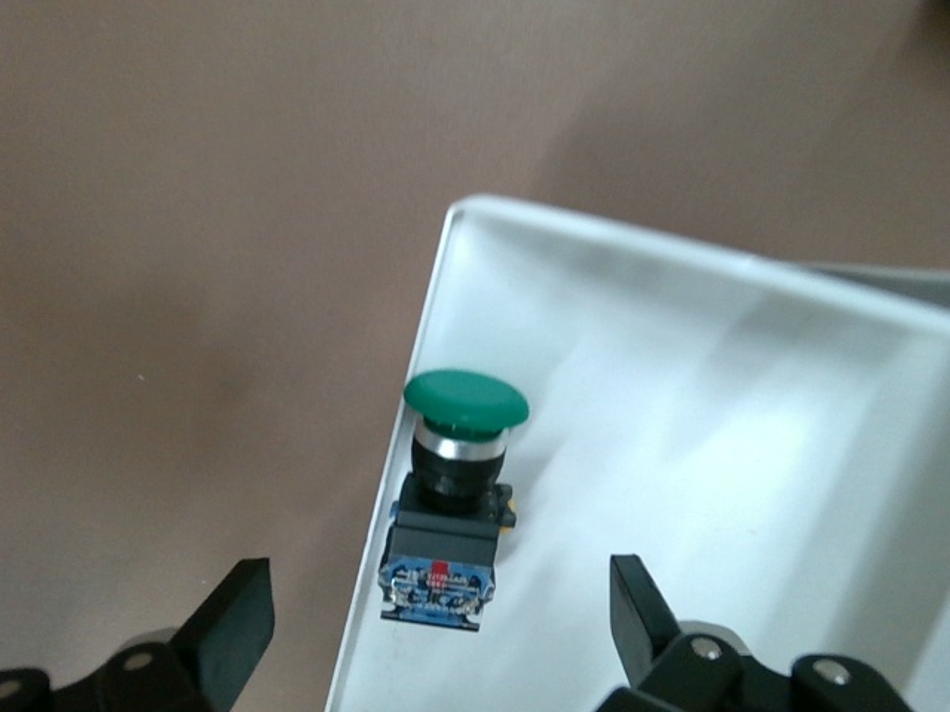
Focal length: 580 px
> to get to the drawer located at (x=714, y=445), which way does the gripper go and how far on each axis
3.8 inches right / 0.9 inches up / 1.9 inches forward
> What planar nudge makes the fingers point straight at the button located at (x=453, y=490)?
0.1 inches right / 0.6 inches up
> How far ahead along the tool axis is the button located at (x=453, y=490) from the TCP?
about 0.7 inches
